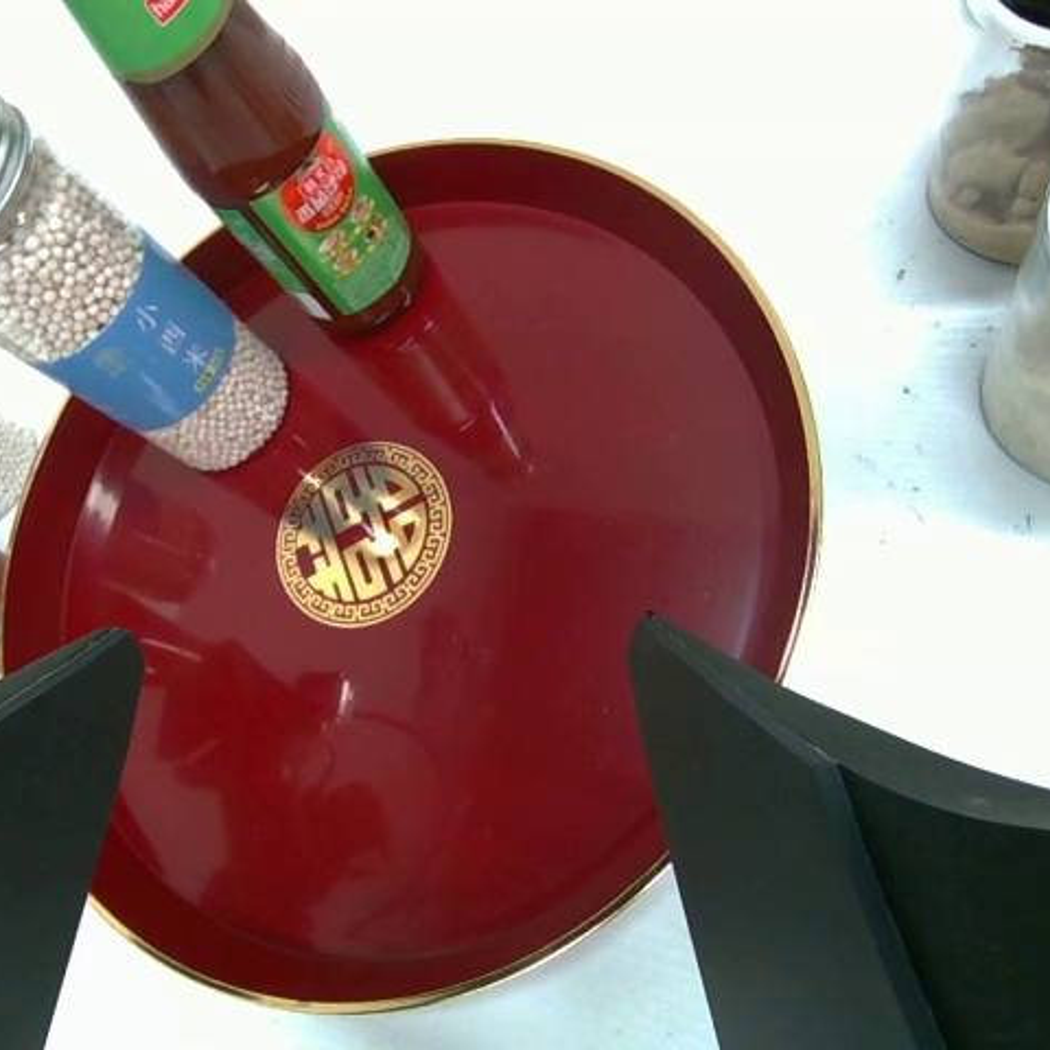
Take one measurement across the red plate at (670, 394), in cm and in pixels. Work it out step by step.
Physical size: about 29.1 cm
Edges: (169, 960), (636, 184)
Size in pixels = sqrt((636 - 169)^2 + (960 - 184)^2) = 906 px
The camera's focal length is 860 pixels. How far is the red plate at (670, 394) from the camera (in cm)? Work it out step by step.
Distance = focal length * physical size / size in pixels = 860 * 29.1 / 906 = 27.6 cm
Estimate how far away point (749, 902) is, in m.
0.097
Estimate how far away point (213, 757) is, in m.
0.306
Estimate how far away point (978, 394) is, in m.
0.243
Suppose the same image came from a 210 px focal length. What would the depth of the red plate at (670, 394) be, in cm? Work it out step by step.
Distance = focal length * physical size / size in pixels = 210 * 29.1 / 906 = 6.7 cm
